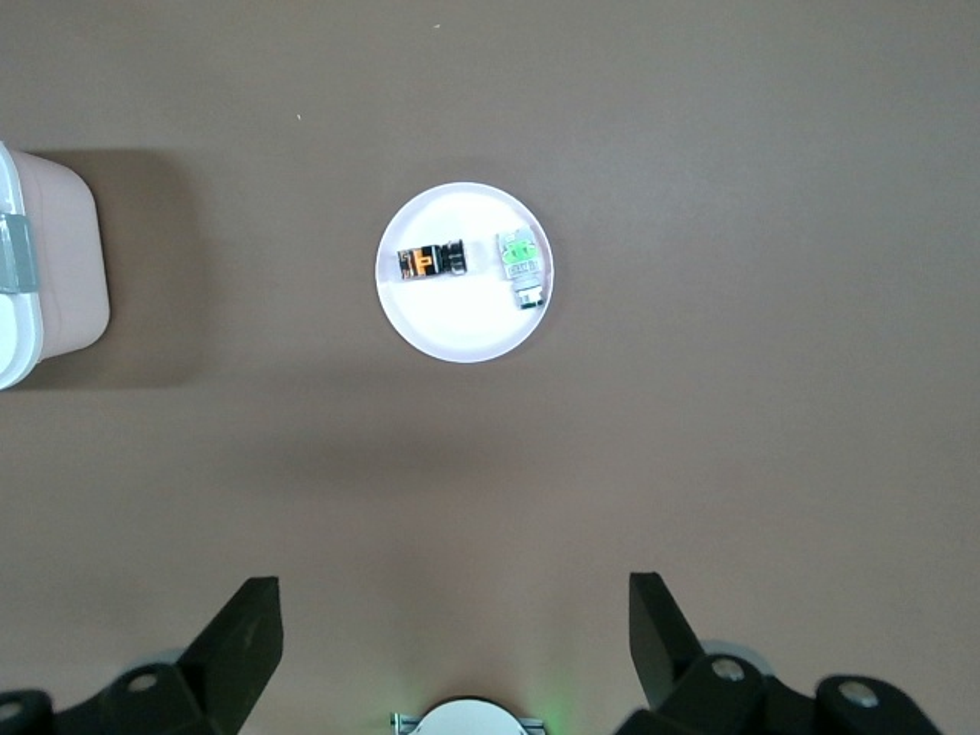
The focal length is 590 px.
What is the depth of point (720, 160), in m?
0.597
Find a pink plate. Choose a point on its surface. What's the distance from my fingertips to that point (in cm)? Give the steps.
Where the fingertips would meet: at (454, 585), depth ≈ 16.4 cm
Pink plate: at (461, 329), depth ≈ 63.3 cm
Ahead = object depth - fingertip depth = 63.3 - 16.4 = 46.9 cm
Right of the fingertips ≈ -2.3 cm
Down from the fingertips ≈ -10.2 cm
Total distance = sqrt(ahead^2 + right^2 + down^2) = sqrt(46.9^2 + (-2.3)^2 + (-10.2)^2) = 48.1 cm
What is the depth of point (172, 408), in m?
0.664
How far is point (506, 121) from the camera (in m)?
0.599
